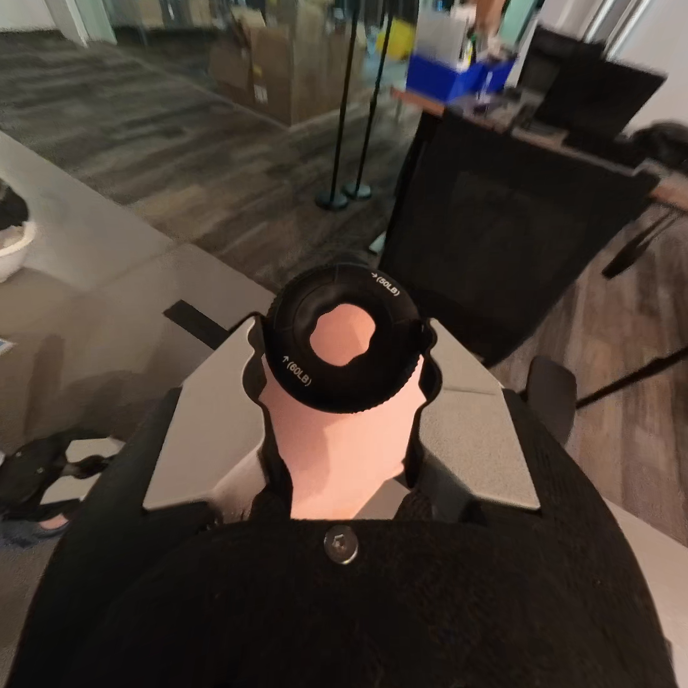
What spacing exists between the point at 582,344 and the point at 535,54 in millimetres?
1608

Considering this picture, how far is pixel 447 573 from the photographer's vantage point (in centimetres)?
4.7

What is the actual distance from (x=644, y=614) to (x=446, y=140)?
0.810 meters

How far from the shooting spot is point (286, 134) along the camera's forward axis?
2.732m

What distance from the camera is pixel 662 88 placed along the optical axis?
2.606 meters

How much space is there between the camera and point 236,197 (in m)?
2.023

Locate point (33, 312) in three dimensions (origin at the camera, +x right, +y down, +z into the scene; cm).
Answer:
(-58.8, -6.0, 54.6)

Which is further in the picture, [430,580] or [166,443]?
[166,443]

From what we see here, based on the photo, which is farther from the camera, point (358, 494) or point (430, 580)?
point (358, 494)

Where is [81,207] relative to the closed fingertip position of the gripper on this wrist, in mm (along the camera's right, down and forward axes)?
(-676, -338, 589)

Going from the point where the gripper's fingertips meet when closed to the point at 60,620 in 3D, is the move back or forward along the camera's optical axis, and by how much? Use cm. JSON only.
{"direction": "back", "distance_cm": 10.8}

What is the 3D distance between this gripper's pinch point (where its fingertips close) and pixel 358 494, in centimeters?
13.4

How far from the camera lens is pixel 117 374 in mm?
495

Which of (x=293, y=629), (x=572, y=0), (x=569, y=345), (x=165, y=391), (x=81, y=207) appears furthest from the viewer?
(x=572, y=0)

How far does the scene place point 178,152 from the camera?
7.414ft

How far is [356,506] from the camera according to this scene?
0.718ft

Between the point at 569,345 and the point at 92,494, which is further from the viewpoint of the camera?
the point at 569,345

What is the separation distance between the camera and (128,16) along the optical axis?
138.93 inches

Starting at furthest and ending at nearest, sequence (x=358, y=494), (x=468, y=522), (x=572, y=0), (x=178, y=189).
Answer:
(x=572, y=0), (x=178, y=189), (x=358, y=494), (x=468, y=522)

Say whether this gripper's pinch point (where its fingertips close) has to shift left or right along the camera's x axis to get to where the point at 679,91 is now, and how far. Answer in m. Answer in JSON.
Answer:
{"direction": "right", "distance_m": 2.986}

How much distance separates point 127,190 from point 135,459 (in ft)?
8.168

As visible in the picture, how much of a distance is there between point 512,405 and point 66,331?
712 mm

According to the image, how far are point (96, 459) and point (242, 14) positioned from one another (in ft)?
12.268

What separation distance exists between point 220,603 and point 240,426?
0.039 meters

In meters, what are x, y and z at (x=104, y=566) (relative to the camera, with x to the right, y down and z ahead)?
(-0.042, 0.039, 0.051)

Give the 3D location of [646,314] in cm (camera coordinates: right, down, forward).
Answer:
(206.5, -20.2, 196.7)

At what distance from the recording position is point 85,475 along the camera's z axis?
32.8 cm
